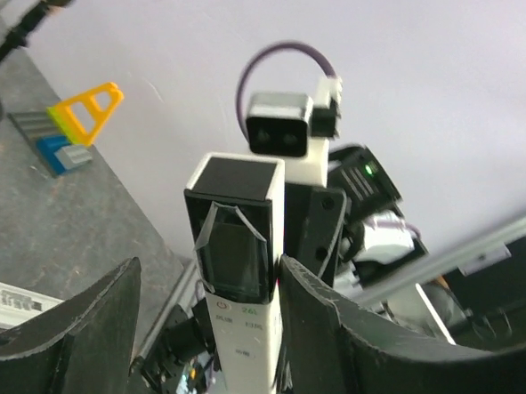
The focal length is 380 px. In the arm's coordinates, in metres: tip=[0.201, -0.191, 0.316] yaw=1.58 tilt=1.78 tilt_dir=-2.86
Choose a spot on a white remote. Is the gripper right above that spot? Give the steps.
White remote: at (2, 304)
Where the gripper would land: (208, 264)
Offset right in the image ≈ 0.019 m (measured in the arm's xy plane; from this camera angle, the point appears left of the landing spot)
Offset up in the image ≈ 0.181 m (measured in the arm's xy plane; from this camera angle, the point appears below the landing spot)
Image right, in the arm's axes = (cos(yaw), sin(yaw)) = (cos(1.58), sin(1.58)) = (-0.009, 1.000)
Image up, in the arm's axes = (-sin(yaw), cos(yaw)) = (-1.000, -0.009)
Move = offset right × image right + offset up × image up = 0.019 × (-0.009, 1.000) + 0.181 × (-1.000, -0.009) = (-0.181, 0.017) m
Target = tip + move = (0.201, -0.191) + (-0.181, 0.017) = (0.020, -0.174) m
Distance to move = √((-0.181)² + 0.017²) = 0.182 m
Lined up (within 0.02 m)? 0.182 ≥ 0.02, so no
